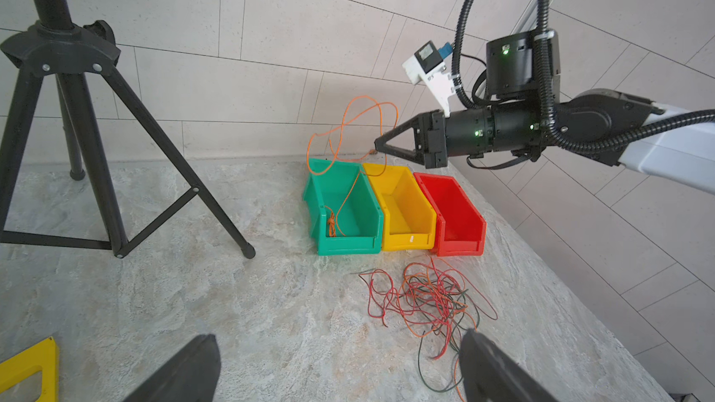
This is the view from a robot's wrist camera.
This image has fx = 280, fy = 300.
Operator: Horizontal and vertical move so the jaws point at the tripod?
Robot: left: 21.3 cm; up: 7.6 cm
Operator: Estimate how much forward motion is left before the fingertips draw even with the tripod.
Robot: 17.5 cm
